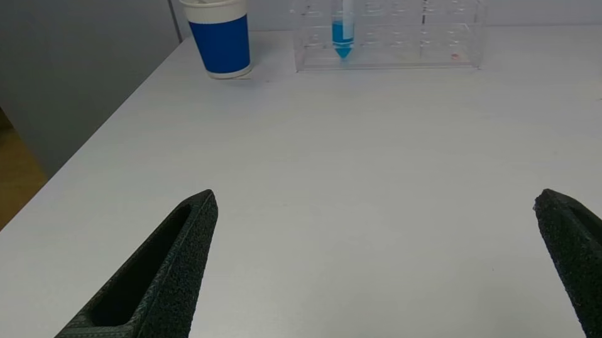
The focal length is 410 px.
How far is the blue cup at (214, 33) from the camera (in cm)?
49.1
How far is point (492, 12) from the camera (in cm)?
64.7
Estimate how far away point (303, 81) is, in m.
0.507
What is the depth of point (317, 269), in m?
0.273
